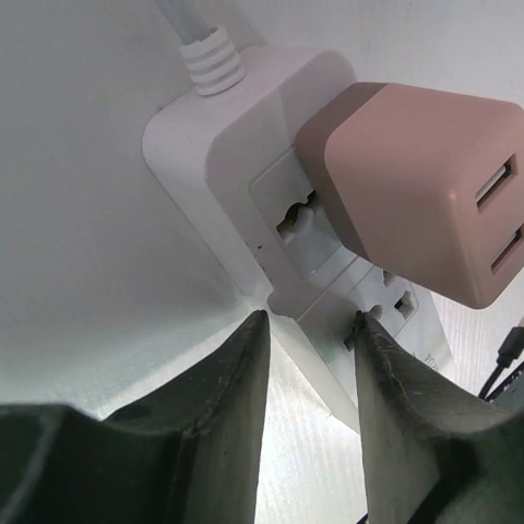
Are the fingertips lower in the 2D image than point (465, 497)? No.
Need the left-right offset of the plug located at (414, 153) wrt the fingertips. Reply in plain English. Approximately 0.019 metres right.
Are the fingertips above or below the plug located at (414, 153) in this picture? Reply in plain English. In the picture, the fingertips are below the plug located at (414, 153).
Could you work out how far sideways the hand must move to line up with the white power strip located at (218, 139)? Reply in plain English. About 0.018 metres left.
